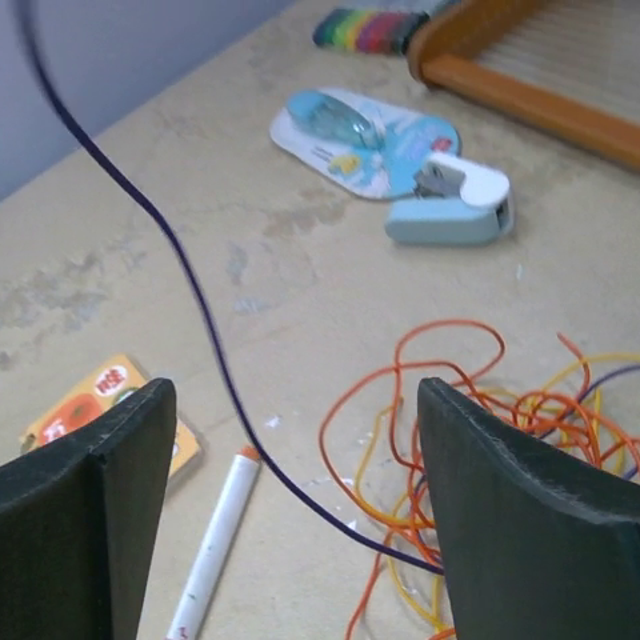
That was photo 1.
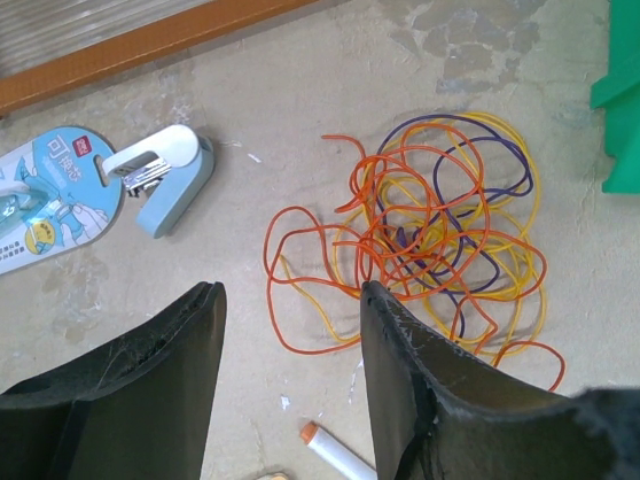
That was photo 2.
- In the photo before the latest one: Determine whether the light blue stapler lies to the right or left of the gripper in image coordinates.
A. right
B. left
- A
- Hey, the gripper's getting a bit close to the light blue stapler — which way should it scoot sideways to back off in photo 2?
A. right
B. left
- A
